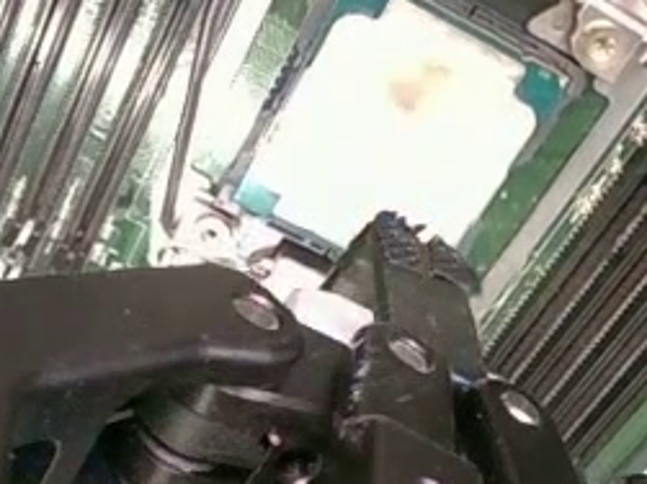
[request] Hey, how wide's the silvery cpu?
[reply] 4.5 centimetres.
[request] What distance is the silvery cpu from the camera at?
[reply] 19.1 centimetres.
